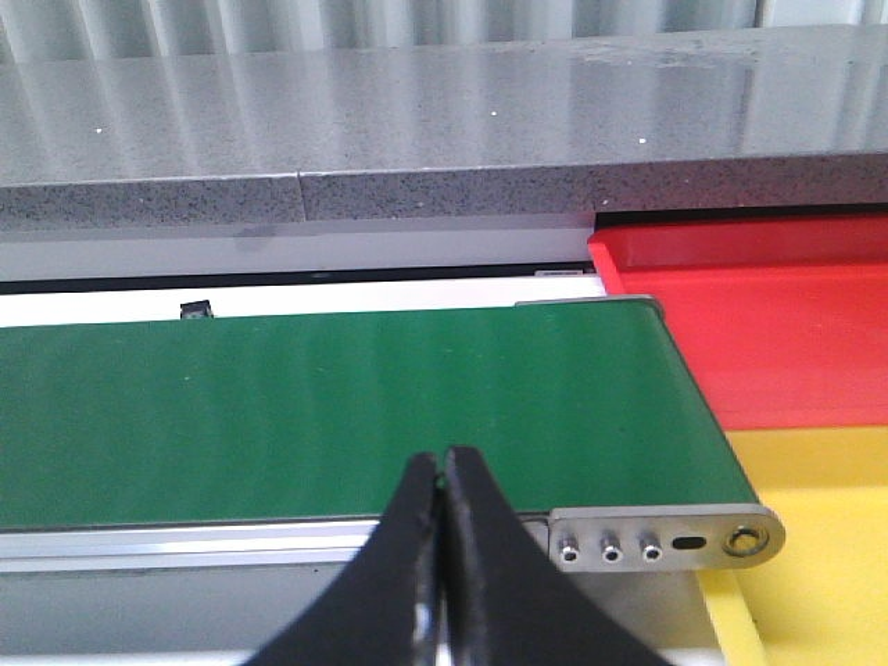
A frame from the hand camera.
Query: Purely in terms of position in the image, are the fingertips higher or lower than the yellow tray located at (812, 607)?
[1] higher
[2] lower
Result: 1
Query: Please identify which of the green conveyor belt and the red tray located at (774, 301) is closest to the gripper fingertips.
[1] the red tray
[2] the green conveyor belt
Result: 2
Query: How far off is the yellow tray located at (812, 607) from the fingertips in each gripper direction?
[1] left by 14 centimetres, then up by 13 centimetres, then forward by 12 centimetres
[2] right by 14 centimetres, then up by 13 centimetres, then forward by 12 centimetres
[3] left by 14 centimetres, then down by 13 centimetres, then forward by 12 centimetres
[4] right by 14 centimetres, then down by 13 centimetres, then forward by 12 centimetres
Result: 4
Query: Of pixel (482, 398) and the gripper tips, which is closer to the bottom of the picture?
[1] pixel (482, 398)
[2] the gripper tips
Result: 2
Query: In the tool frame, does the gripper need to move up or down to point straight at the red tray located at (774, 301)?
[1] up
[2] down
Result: 2
